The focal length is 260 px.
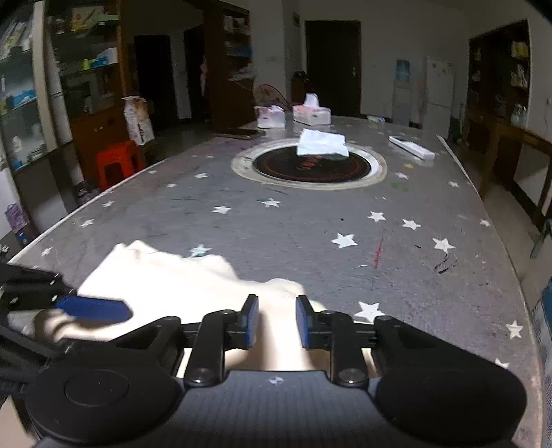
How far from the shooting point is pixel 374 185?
0.393 meters

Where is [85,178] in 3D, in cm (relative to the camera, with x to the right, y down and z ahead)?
(-153.9, -48.5, 160.7)

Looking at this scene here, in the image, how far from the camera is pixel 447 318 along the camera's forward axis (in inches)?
7.04

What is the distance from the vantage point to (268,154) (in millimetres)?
551

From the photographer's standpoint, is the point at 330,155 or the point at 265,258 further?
the point at 330,155

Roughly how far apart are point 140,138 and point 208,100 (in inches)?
82.36

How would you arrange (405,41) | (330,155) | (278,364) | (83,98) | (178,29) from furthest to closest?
(178,29) → (405,41) → (83,98) → (330,155) → (278,364)

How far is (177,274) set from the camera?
0.209 m

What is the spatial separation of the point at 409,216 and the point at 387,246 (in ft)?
0.276

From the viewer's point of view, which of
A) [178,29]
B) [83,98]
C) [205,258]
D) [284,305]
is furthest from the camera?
[178,29]

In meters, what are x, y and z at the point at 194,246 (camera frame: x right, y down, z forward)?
(-0.091, 0.009, 0.278)

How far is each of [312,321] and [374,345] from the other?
2.7 centimetres

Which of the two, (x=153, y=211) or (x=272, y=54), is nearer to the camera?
(x=153, y=211)

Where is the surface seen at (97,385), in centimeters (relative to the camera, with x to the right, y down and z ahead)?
(-4.0, 3.3, 4.0)

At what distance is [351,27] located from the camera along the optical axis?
3327 mm

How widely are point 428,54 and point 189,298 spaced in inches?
201.48

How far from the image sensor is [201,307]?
7.18 inches

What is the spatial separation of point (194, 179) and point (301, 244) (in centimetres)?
27.1

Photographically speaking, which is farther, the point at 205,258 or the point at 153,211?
the point at 153,211

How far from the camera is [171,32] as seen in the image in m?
3.508

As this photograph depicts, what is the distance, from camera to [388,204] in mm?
341

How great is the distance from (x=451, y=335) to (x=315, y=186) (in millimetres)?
294

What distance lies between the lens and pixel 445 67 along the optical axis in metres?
2.776
